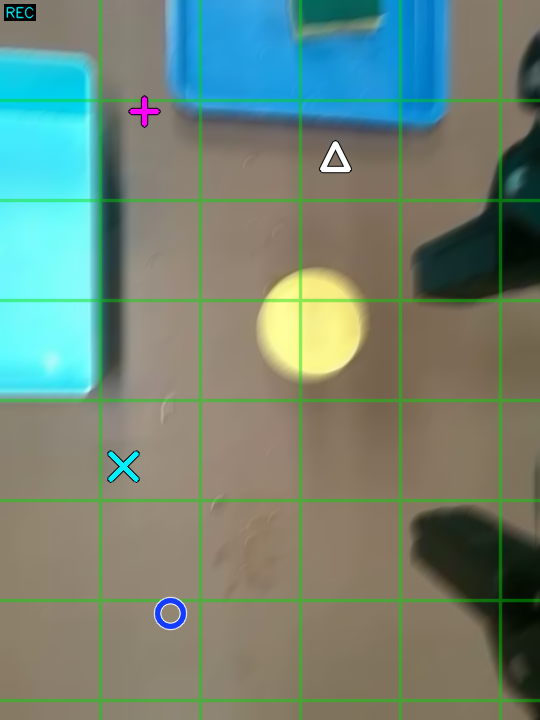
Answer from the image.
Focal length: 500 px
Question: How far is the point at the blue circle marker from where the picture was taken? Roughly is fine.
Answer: 57 cm

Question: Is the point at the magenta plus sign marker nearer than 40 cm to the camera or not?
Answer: nope

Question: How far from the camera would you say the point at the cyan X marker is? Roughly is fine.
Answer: 57 cm

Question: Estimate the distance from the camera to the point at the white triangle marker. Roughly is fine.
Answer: 61 cm

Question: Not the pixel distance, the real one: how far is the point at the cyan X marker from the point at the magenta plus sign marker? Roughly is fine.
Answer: 41 cm

